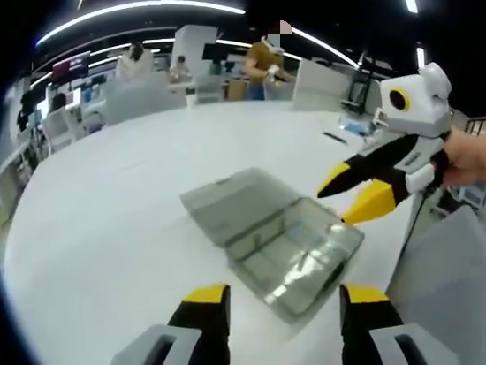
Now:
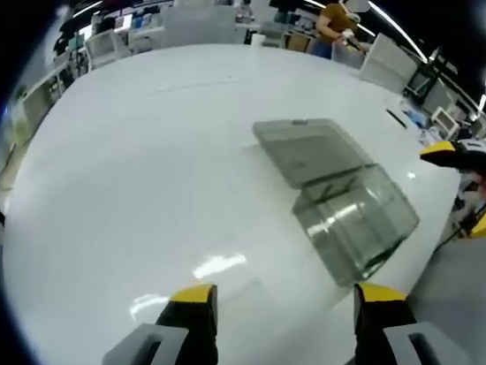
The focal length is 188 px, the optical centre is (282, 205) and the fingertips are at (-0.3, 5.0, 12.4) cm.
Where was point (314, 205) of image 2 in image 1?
[242, 260]
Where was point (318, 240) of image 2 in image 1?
[259, 288]
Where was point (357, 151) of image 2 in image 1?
[282, 191]
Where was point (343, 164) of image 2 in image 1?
[267, 210]
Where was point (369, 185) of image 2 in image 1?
[305, 218]
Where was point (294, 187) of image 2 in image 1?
[221, 248]
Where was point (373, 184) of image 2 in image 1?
[308, 216]
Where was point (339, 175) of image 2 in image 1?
[264, 222]
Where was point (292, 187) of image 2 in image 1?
[220, 248]
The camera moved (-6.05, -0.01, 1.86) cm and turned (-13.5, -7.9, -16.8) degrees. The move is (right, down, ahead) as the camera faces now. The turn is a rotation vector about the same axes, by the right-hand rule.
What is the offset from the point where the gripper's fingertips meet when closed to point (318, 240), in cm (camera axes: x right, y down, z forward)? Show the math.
Match in image 1: (259, 288)
Lens distortion: too large to triangulate
Depth: about 19.9 cm
Right of the camera: about 4.0 cm
Down from the camera: about 3.8 cm
Offset = (right, down, depth) - fingertips = (4.0, 3.8, 19.9) - (-0.3, 5.0, 12.4) = (4.3, -1.2, 7.5) cm
Between the fingers? no
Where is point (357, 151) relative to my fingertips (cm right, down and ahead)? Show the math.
Match in image 1: (282, 191)
Lens distortion: too large to triangulate
Depth: about 28.9 cm
Right of the camera: about 12.7 cm
Down from the camera: about -9.1 cm
Offset = (right, down, depth) - fingertips = (12.7, -9.1, 28.9) - (-0.3, 5.0, 12.4) = (13.0, -14.1, 16.5) cm
Between the fingers? no
